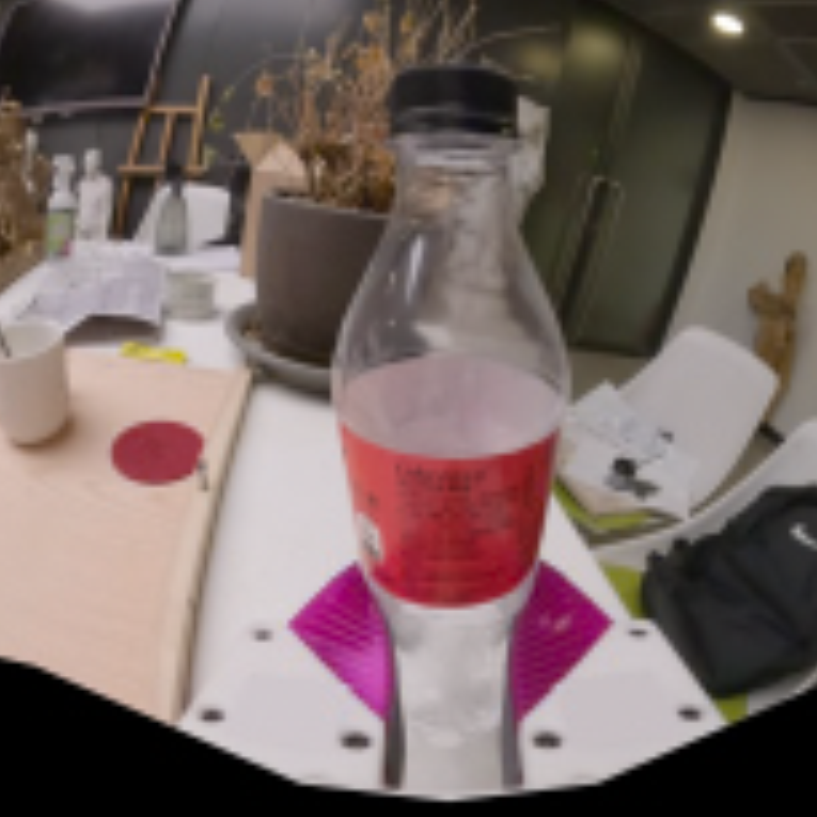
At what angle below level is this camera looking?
about 28°

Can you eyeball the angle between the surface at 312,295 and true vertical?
about 6°

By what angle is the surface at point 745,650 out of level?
about 42°

